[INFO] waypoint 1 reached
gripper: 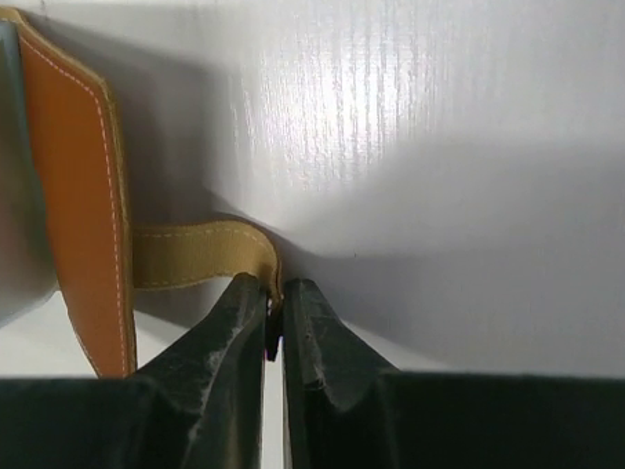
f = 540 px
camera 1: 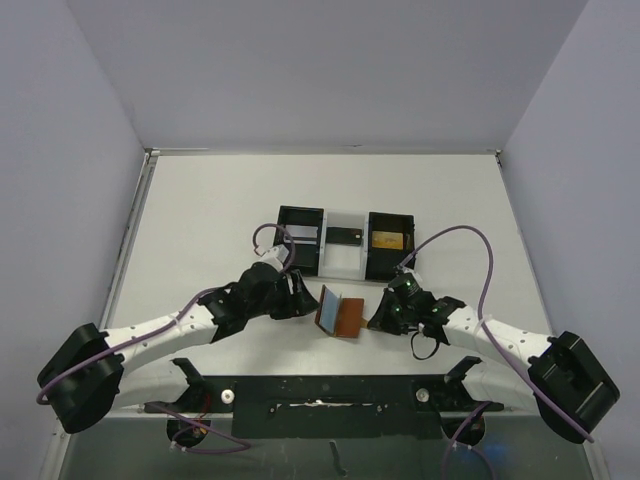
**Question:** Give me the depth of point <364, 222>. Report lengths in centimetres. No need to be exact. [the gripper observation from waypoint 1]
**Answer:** 14 centimetres

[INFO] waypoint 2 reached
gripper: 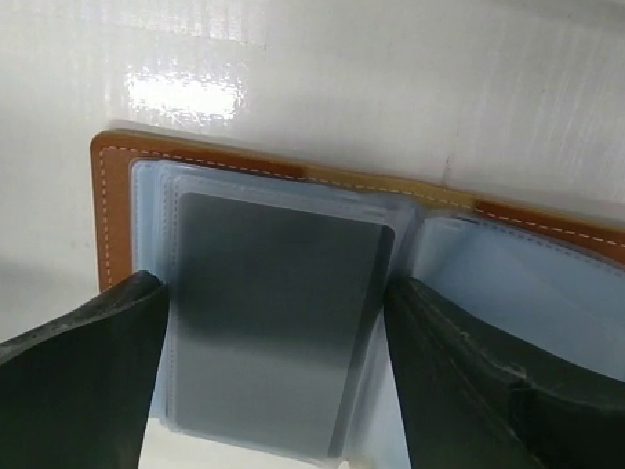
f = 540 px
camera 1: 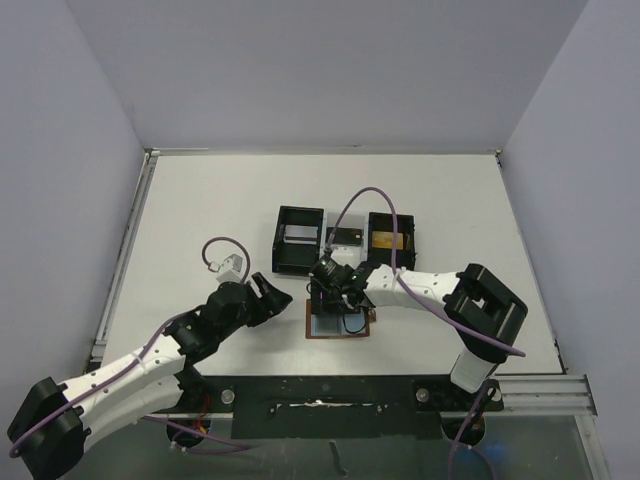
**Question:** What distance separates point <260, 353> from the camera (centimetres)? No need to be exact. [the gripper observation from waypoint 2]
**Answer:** 16 centimetres

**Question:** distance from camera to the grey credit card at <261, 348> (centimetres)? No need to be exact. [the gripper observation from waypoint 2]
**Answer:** 15 centimetres

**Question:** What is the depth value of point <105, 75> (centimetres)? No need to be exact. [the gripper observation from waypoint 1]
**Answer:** 15 centimetres

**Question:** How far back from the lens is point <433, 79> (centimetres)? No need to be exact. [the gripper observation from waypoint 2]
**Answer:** 13 centimetres

